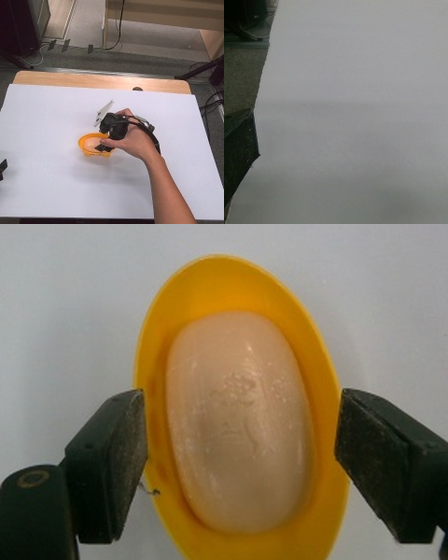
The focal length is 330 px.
The yellow oval soap dish seen at <229, 283> lies at roughly 13.0 cm from the camera.
The image puts pixel <240, 274> at a depth of 12.7 cm.
Pixel <111, 411> sits 8.0 cm from the camera.
Measured from the camera, the farther of pixel <58, 332> and pixel <411, 480> is pixel <58, 332>.
The 3D distance between the yellow oval soap dish seen at <229, 283> and pixel <418, 402> comes to 11.9 cm.
A string stretched from pixel <111, 411> to pixel <58, 332> would measure 13.0 cm.
The z-distance from the camera to pixel <421, 454> is 6.5 cm.
The distance of pixel <421, 454> from pixel <399, 451> is about 0.5 cm.
